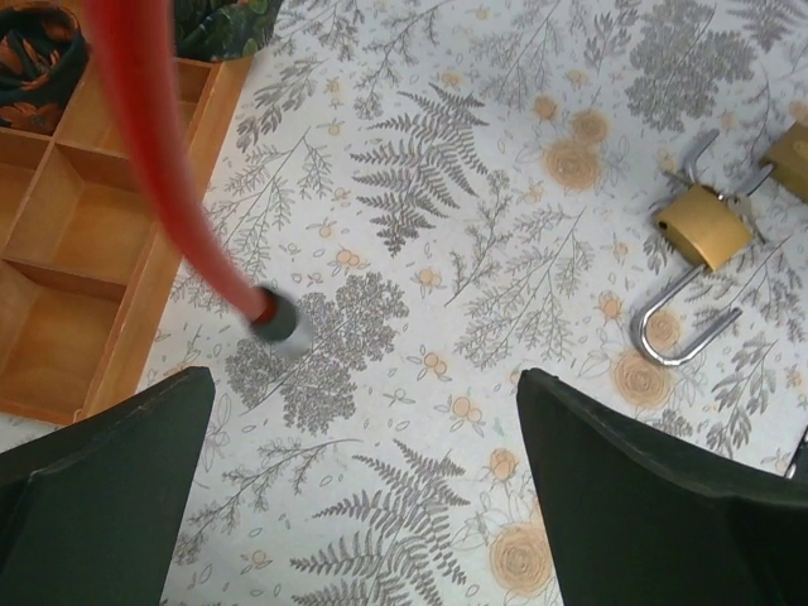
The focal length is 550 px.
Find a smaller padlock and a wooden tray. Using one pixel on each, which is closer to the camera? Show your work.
Smaller padlock: at (706, 232), depth ~ 39.2 cm
Wooden tray: at (6, 259), depth ~ 33.1 cm
Comparison: 33.1 < 39.2
Closer to the camera: wooden tray
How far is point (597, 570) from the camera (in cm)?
9.8
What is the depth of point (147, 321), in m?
0.35
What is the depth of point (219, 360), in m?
0.36
